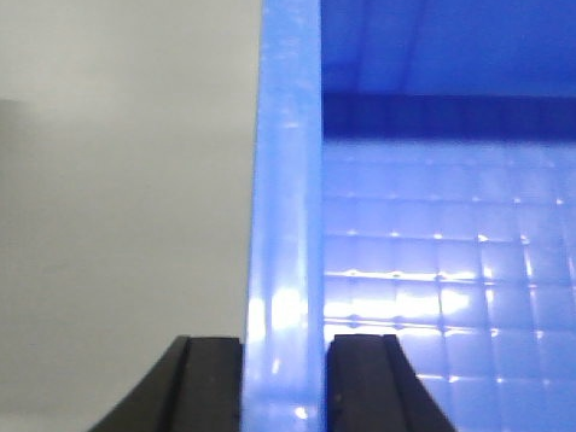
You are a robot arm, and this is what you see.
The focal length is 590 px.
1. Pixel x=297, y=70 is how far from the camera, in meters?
0.123 meters
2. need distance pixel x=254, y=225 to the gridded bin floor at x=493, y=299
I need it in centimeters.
20.4 centimeters
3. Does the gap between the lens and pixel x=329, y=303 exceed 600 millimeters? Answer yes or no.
no
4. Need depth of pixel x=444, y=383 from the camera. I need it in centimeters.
28.1 centimeters
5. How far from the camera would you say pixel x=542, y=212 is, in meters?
0.309 meters
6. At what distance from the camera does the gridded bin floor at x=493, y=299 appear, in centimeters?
28.7 centimeters
